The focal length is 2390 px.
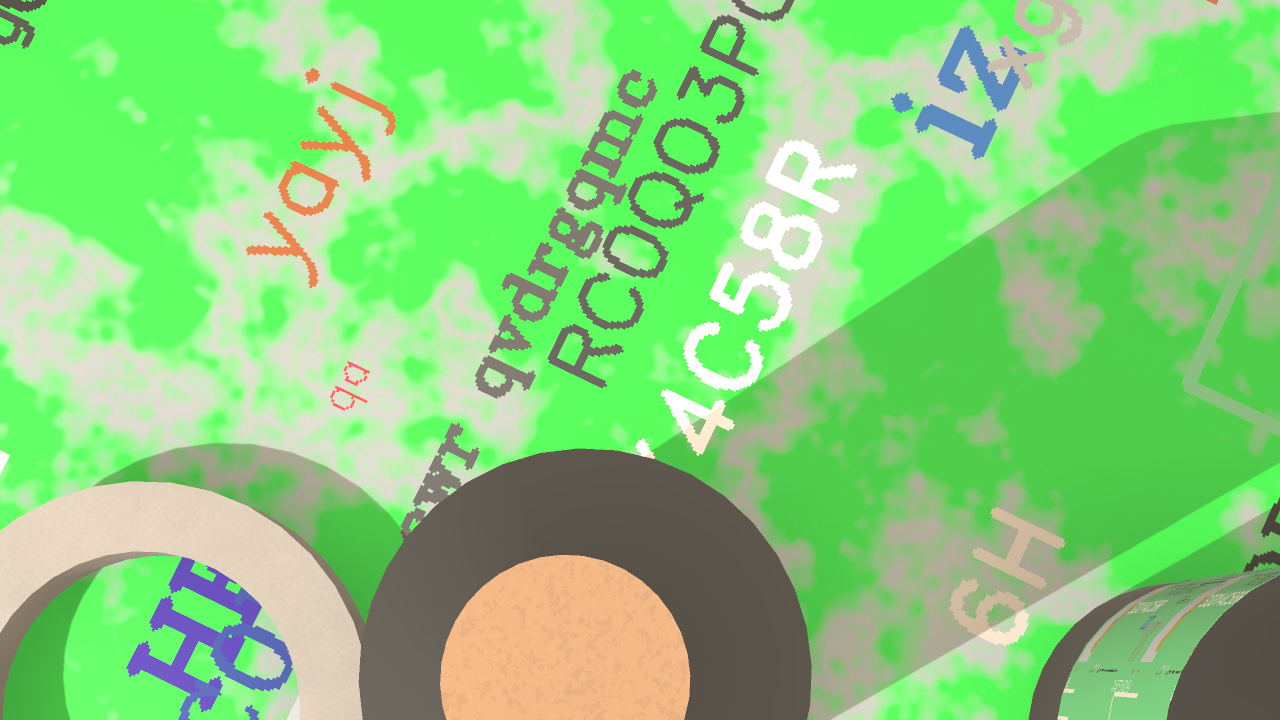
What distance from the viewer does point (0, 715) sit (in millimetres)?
581

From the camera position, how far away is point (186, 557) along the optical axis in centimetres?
56.4

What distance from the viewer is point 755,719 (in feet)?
1.24

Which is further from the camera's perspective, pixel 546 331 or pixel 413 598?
pixel 546 331

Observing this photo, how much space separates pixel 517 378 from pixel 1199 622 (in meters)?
0.20

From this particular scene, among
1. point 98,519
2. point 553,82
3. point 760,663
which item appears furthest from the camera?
point 553,82

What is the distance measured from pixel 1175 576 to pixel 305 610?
21.2 cm

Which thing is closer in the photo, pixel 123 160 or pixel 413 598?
pixel 413 598

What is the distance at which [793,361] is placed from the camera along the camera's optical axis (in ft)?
1.95

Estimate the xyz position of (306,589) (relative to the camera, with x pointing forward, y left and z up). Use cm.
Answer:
(56.3, 7.9, -5.4)

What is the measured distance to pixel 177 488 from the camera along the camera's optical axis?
56.6 cm

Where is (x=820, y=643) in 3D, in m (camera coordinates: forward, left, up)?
(0.586, -0.044, -0.070)

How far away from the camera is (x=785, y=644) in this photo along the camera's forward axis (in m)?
0.39

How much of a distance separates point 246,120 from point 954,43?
180mm

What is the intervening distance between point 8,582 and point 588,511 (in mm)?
237

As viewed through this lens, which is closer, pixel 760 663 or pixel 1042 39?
pixel 760 663

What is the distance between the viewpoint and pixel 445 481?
0.59 m

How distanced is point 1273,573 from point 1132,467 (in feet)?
0.48

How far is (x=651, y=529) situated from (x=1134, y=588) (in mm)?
247

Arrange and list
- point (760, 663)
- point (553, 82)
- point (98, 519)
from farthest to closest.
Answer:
point (553, 82) → point (98, 519) → point (760, 663)

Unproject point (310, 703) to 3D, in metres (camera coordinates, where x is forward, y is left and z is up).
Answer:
(0.560, 0.077, -0.081)

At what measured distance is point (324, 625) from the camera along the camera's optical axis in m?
0.56

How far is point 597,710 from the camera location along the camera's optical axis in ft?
0.94
